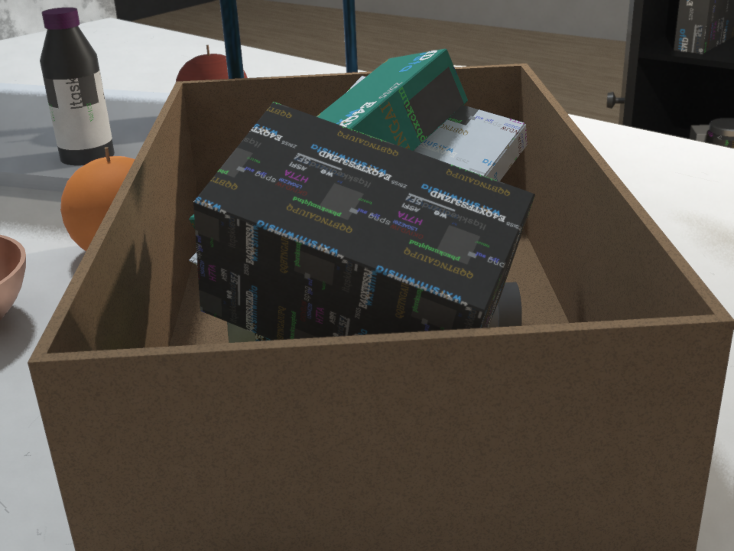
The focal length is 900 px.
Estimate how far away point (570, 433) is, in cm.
35.4
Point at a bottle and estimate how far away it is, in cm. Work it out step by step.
Position in the image: (74, 89)
Opposite edges: (46, 91), (101, 80)
Apparent span = √((101 - 46)² + (91 - 80)²) = 56 px
Real span ≈ 4.8 cm
Distance = focal length × real span / apparent span = 900 × 4.8 / 56 = 77.1 cm
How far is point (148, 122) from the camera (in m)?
0.933
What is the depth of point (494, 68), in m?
0.666
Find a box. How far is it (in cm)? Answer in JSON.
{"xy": [350, 235], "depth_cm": 35.4}
